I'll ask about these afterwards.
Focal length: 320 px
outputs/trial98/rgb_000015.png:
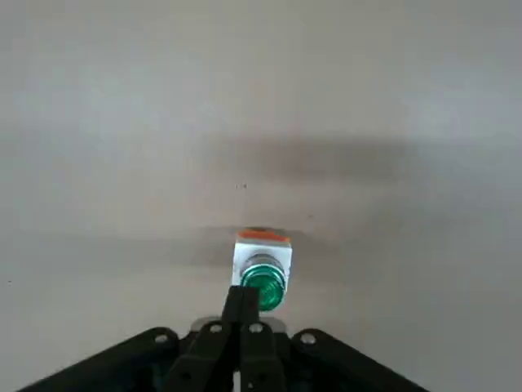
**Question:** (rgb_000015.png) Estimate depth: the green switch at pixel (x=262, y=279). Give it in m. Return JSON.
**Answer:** {"answer_m": 0.17}

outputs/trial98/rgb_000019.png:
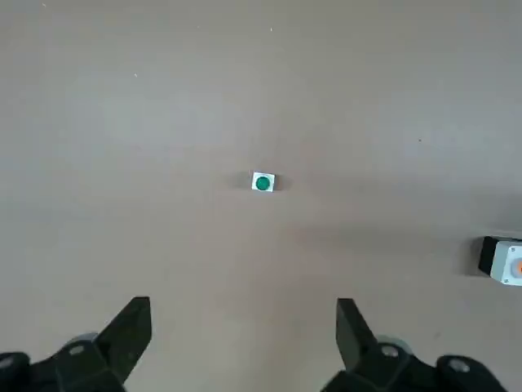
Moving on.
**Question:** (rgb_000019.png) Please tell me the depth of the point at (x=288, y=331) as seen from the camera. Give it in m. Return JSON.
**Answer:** {"answer_m": 0.64}

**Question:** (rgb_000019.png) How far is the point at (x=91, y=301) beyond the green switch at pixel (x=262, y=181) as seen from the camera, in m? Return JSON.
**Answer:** {"answer_m": 0.11}

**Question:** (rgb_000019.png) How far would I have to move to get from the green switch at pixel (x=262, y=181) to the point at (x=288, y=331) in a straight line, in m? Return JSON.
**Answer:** {"answer_m": 0.32}

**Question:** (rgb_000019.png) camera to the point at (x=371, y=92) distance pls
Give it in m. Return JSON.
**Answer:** {"answer_m": 0.57}

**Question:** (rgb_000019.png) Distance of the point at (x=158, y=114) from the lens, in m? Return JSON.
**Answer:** {"answer_m": 0.58}

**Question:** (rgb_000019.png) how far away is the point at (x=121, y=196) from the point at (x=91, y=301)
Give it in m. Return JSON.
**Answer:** {"answer_m": 0.23}

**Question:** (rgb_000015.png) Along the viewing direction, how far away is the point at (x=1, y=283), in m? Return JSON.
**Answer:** {"answer_m": 0.24}

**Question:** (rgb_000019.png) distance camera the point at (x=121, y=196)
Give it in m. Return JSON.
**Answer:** {"answer_m": 0.61}

